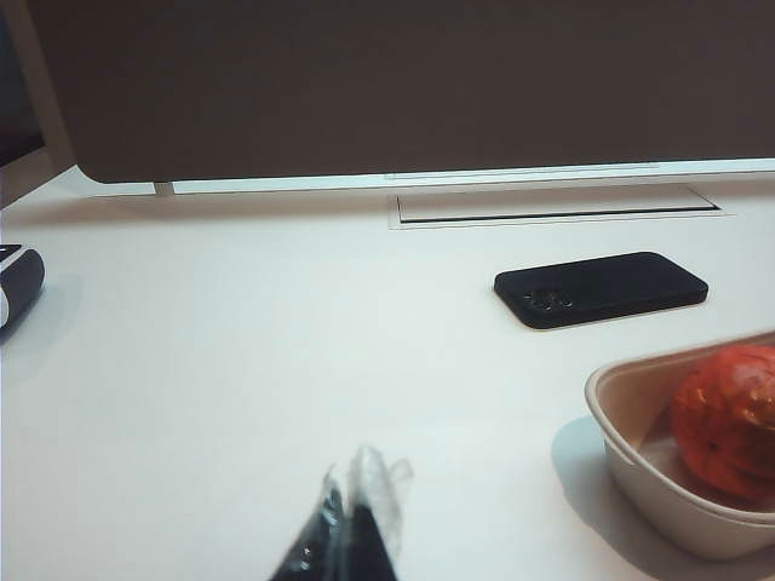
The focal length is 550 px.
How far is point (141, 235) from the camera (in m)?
0.620
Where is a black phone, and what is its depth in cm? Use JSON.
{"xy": [558, 295], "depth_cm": 45.2}
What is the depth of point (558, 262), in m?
0.533
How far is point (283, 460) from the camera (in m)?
0.315
